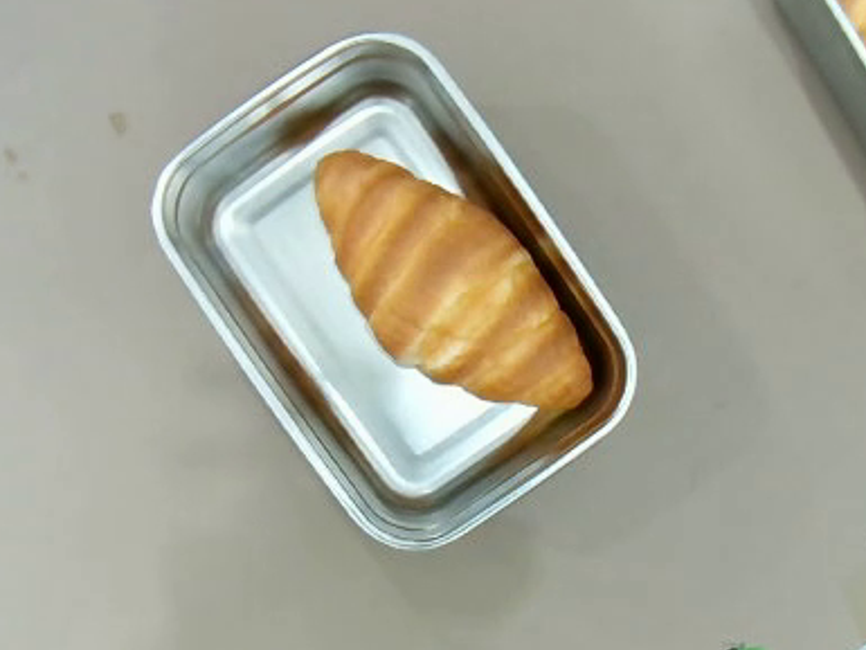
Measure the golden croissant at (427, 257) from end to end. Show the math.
Actual size ~ 12.3 cm
Edge pixels: (360, 153), (519, 400)
Apparent size = sqrt((519 - 360)**2 + (400 - 153)**2) = 294 px
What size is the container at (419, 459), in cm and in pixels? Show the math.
Actual size ~ 19.1 cm
Edge pixels: (259, 96), (531, 487)
Apparent size = sqrt((531 - 259)**2 + (487 - 96)**2) = 476 px
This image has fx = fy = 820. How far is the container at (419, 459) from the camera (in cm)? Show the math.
Depth = focal length * actual size / apparent size = 820 * 19.1 / 476 = 32.9 cm
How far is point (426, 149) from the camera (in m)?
0.343
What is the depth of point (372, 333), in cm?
33.3
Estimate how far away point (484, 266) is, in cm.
31.0
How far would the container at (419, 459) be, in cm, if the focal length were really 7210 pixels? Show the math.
Depth = focal length * actual size / apparent size = 7210 * 19.1 / 476 = 289.3 cm
